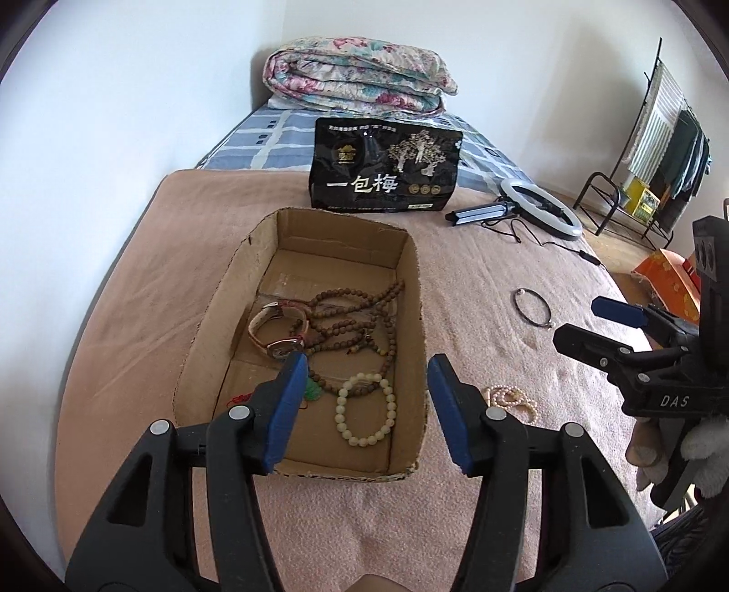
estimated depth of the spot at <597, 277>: 45.6 cm
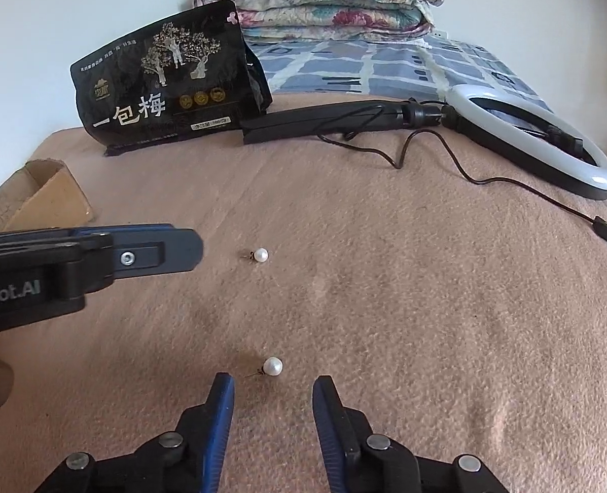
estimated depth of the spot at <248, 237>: 20.5 cm
